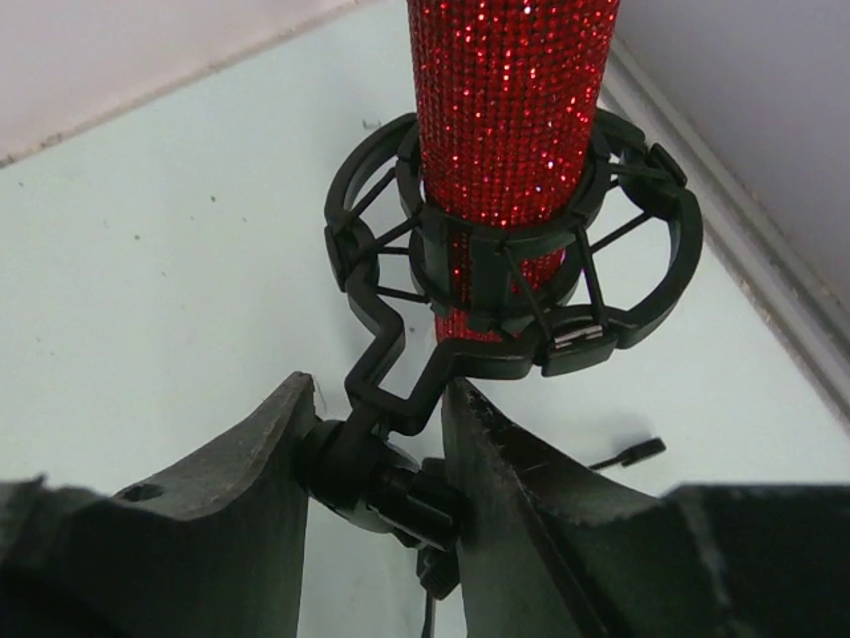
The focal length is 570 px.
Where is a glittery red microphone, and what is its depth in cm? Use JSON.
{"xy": [508, 53], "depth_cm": 10.2}
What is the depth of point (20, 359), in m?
0.409
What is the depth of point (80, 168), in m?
0.479
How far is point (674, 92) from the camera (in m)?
0.396
